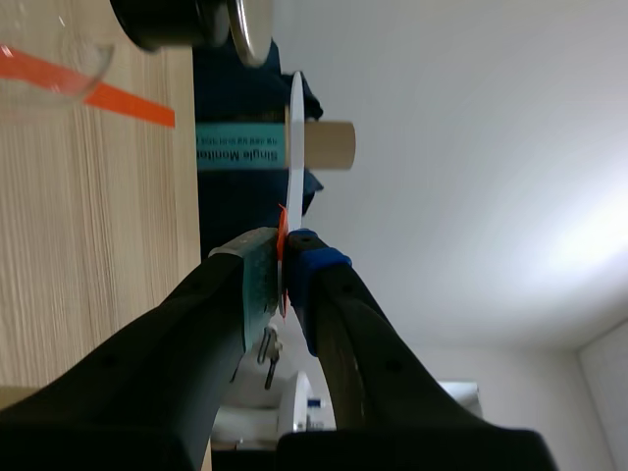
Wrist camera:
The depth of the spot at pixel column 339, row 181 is 127.3 cm.
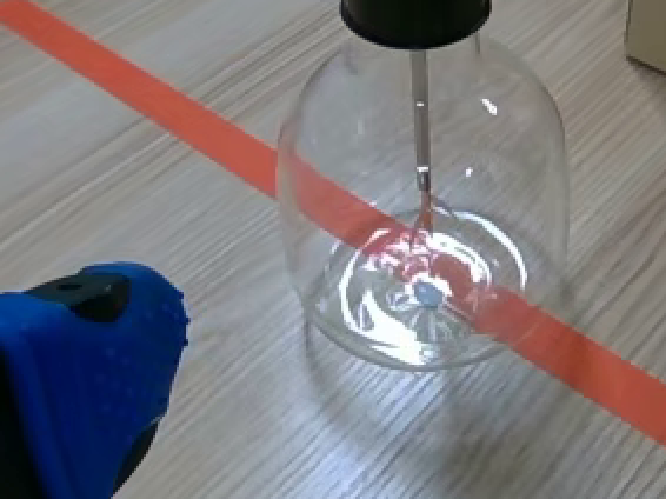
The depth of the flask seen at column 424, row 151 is 25.5 cm.
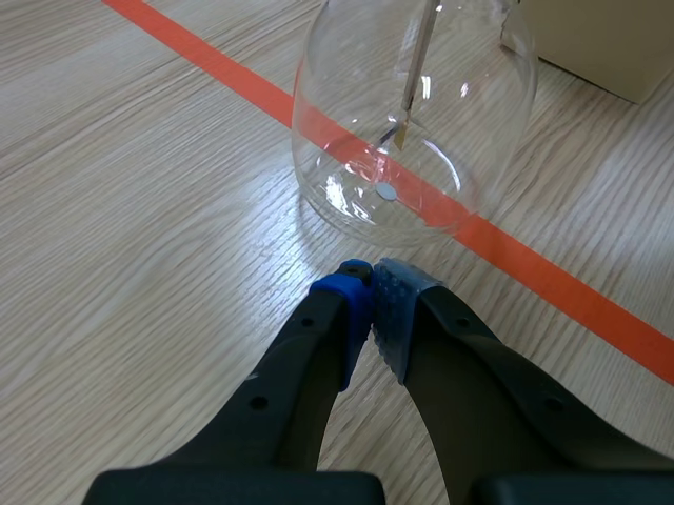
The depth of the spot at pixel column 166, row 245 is 18.7 cm.
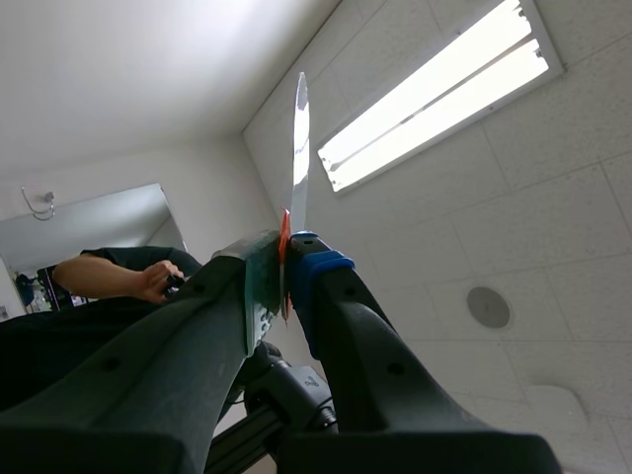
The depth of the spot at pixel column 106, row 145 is 207.1 cm.
